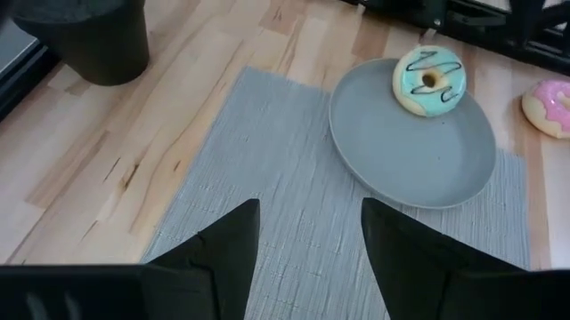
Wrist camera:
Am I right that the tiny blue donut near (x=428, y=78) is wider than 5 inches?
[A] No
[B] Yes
A
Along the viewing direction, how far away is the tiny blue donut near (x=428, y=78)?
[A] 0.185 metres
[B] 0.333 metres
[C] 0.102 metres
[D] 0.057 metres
B
